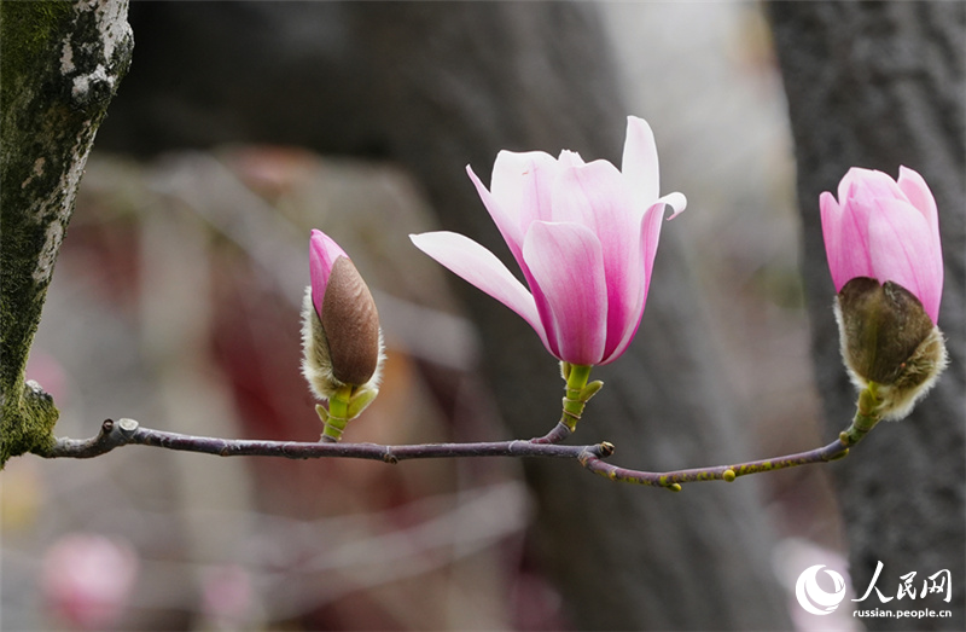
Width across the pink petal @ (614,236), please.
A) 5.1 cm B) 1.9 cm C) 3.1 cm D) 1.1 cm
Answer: C
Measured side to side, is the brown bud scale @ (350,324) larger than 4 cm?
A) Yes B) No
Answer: B
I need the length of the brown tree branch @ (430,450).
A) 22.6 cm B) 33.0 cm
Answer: A
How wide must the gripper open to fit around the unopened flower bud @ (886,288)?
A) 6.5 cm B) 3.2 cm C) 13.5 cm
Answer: B
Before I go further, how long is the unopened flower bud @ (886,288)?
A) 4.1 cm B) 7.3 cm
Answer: B
